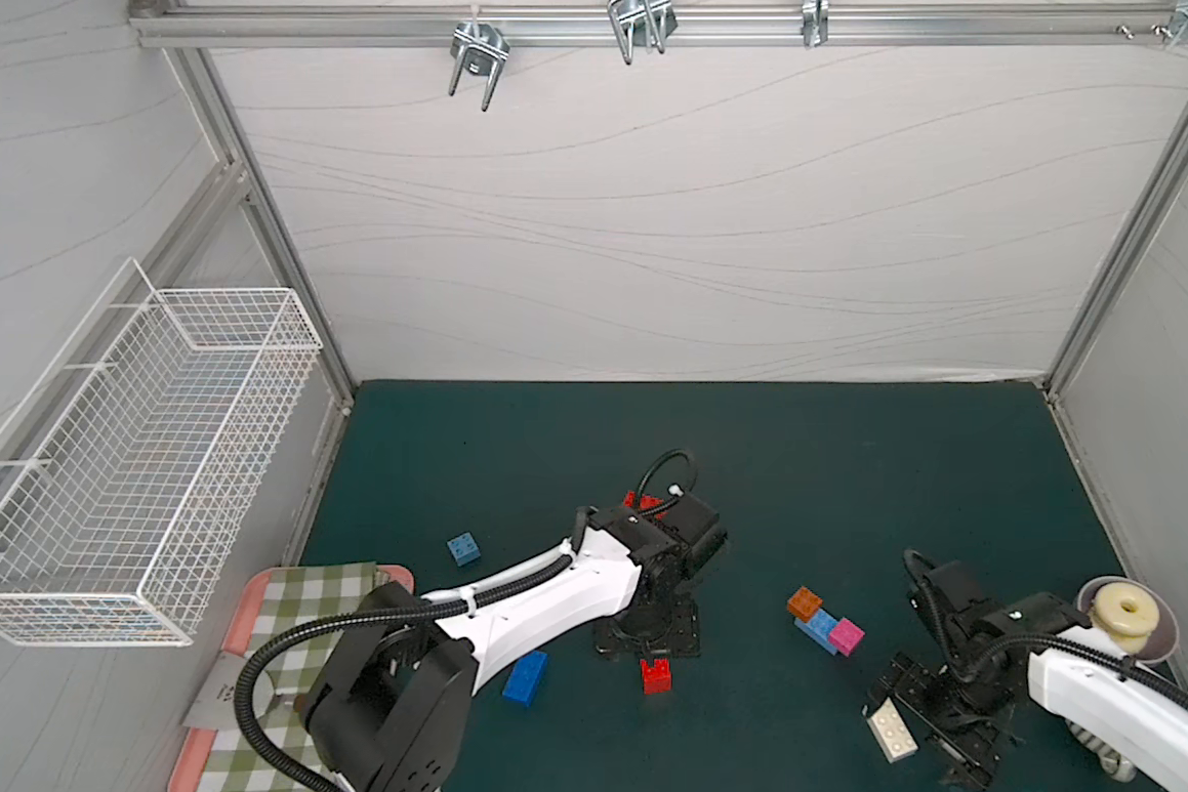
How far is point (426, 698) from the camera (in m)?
0.457
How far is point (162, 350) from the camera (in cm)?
77.9
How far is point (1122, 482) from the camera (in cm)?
116.8
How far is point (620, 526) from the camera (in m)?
0.648
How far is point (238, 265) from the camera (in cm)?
97.6
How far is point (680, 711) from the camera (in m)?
0.883
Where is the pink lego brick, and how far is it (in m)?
(845, 635), 0.920 m
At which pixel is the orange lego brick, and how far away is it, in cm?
(803, 603), 94.3 cm
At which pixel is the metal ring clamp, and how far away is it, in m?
(815, 22), 0.798 m
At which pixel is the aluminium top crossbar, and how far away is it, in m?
(146, 24), 0.779 m
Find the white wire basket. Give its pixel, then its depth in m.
(88, 516), 0.678 m
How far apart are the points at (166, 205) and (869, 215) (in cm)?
87.0
